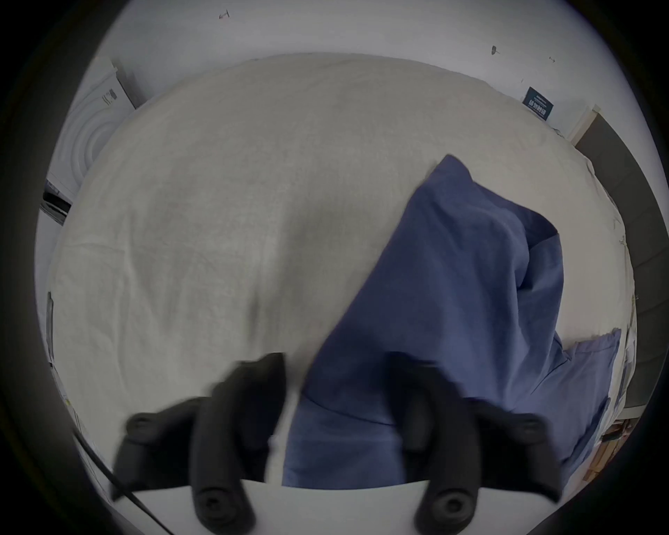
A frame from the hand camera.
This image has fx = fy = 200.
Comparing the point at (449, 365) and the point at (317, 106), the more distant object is the point at (317, 106).
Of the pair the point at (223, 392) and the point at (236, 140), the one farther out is the point at (236, 140).
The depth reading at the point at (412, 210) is 0.16 meters.
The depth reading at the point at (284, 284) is 0.12 meters.
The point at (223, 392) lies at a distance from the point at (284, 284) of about 0.07 meters.
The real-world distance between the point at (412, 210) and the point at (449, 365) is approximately 0.13 meters.
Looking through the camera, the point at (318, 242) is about 0.13 meters away.
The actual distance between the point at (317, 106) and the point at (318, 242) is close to 0.20 meters.
